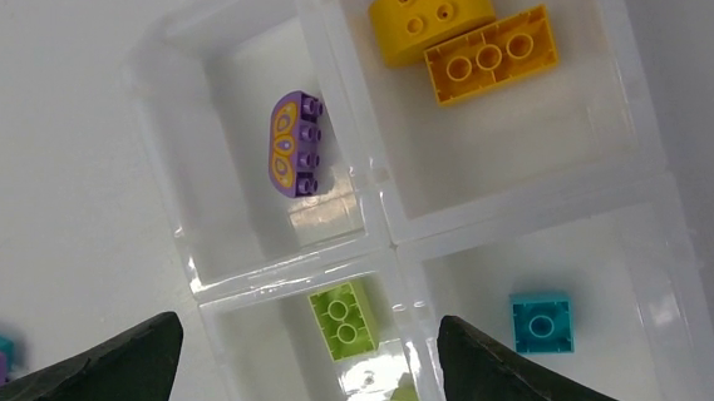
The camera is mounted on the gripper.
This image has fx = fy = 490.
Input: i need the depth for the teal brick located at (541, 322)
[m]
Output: 0.28 m.
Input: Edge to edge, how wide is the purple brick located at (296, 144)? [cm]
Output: 3 cm.
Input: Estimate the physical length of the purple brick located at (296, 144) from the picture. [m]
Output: 0.06 m.
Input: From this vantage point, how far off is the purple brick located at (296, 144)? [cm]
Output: 29 cm.
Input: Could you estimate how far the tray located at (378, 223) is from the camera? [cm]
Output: 24 cm.
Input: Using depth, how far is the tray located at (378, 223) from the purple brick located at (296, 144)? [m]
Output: 0.09 m.
